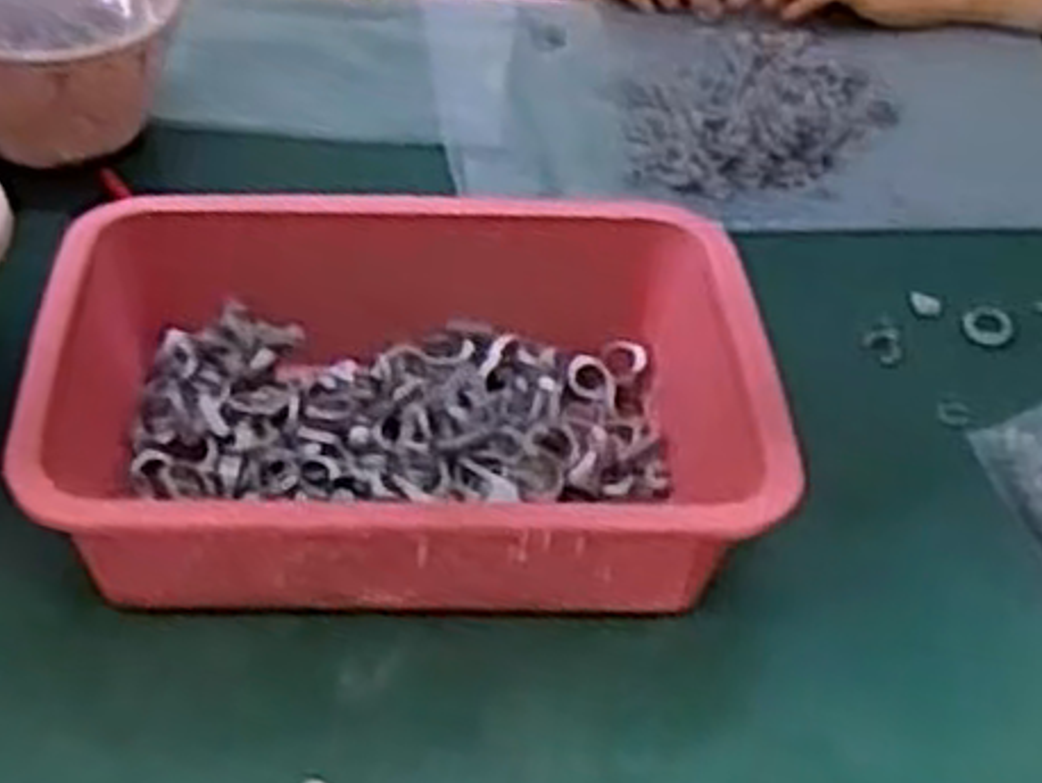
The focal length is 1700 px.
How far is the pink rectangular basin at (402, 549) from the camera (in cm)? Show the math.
Edge pixels: (1, 450), (804, 460)
Real span ≈ 35.0 cm
Span in the image = √((804 - 1)² + (460 - 450)²) = 803 px
Distance from the camera = focal length × real span / span in the image = 1700 × 35.0 / 803 = 74.1 cm
